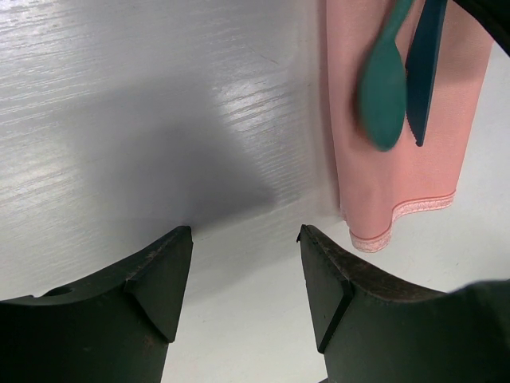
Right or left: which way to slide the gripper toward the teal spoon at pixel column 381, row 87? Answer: Compared with the jaws, the teal spoon at pixel column 381, row 87 is off to the right.
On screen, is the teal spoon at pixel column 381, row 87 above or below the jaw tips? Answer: The teal spoon at pixel column 381, row 87 appears above the jaw tips in the picture.
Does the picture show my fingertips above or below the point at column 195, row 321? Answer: The fingertips appear above the point at column 195, row 321 in the picture.
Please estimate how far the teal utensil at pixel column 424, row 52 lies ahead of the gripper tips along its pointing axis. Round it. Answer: Projected onto the approach axis, the distance from the fingertips to the teal utensil at pixel column 424, row 52 comes to 5 cm.
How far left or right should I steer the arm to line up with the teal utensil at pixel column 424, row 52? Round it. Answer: Measured left/right from the fingertips, the teal utensil at pixel column 424, row 52 sits 8 cm to the right.
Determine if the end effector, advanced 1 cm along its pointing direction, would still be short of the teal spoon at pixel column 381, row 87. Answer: yep
